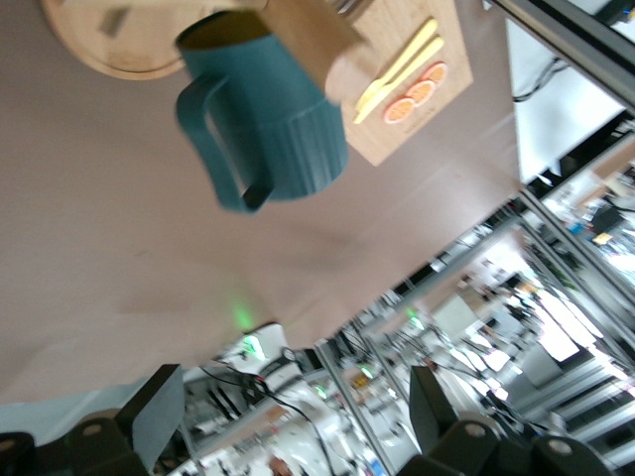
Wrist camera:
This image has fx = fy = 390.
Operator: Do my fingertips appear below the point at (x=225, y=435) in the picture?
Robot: no
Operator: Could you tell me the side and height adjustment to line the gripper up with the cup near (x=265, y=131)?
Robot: left by 1.8 centimetres; up by 11.6 centimetres
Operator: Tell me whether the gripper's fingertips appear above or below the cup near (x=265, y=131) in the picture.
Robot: below
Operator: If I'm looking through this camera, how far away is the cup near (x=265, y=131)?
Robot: 19.9 centimetres
